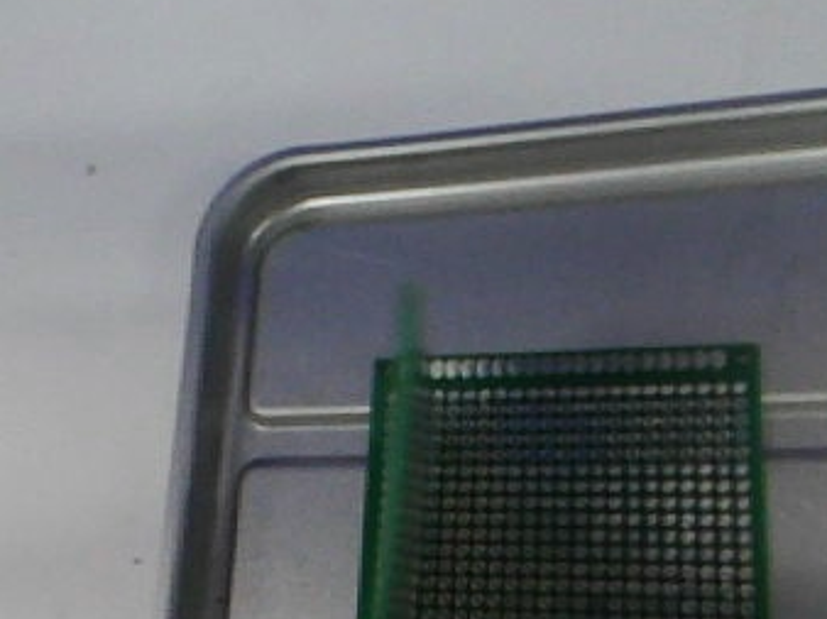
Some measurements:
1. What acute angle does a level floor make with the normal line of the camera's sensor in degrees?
64 degrees
